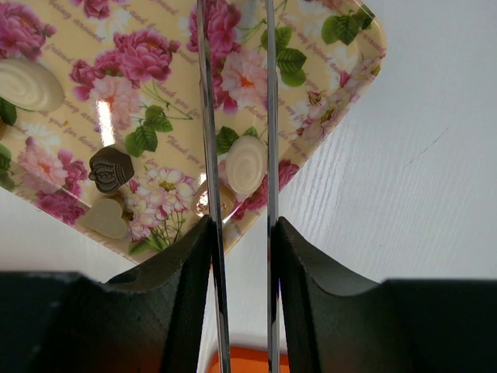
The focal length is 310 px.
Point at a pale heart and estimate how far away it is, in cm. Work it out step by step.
Position in the image: (104, 217)
Endpoints: (91, 208), (128, 228)
Size in pixels = √((128 - 91)² + (228 - 208)²) = 42 px
True size ≈ 2.6 cm
Depth = focal length × true size / size in pixels = 310 × 2.6 / 42 = 19.2 cm
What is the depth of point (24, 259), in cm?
22.6
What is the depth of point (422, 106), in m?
0.194
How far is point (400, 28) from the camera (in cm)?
17.8
